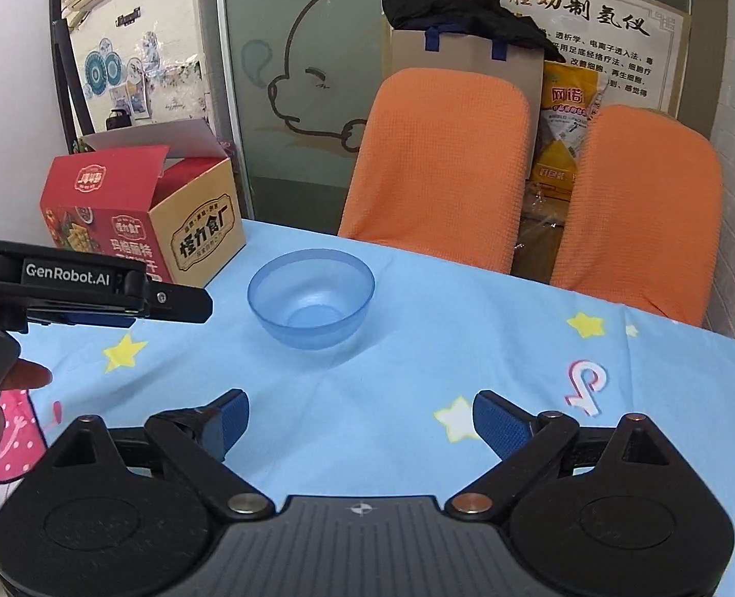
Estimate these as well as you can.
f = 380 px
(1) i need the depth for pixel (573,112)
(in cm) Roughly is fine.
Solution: The camera is 85 cm from pixel (573,112).
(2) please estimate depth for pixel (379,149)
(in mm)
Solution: Somewhere near 769 mm.
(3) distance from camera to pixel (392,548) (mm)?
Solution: It's about 46 mm away.
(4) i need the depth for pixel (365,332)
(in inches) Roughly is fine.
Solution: Maybe 12 in.
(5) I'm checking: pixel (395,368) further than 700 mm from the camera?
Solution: no
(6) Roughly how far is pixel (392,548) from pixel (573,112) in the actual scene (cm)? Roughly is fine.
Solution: It comes to 113 cm.
